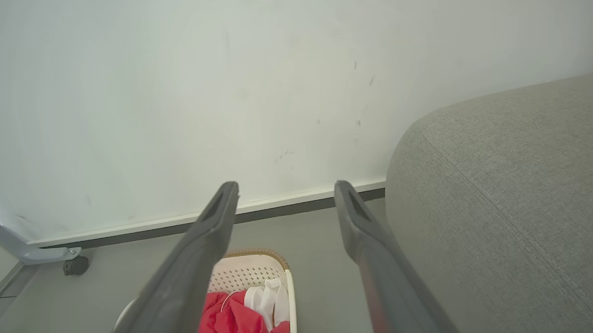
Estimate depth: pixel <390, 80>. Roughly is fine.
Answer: 0.51 meters.
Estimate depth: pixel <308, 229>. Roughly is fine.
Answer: 0.65 meters.
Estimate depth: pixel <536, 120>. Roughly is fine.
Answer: 0.27 meters.
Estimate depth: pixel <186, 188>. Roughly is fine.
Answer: 0.64 meters.
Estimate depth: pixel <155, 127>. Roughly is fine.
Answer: 0.55 meters.
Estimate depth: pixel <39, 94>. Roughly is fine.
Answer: 0.49 meters.
